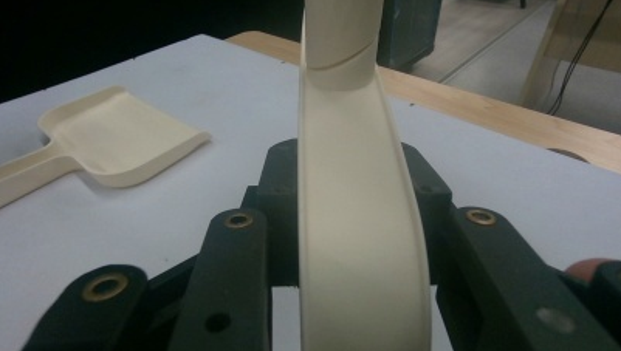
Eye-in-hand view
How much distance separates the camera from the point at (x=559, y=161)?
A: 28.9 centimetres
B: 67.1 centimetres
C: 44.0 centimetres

A

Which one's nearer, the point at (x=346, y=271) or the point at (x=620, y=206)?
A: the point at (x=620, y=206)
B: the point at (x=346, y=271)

B

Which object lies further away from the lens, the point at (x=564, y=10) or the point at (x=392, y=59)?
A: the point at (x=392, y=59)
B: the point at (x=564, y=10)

A

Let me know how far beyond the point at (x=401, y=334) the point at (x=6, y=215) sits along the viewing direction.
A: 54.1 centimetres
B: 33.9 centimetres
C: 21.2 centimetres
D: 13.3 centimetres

C

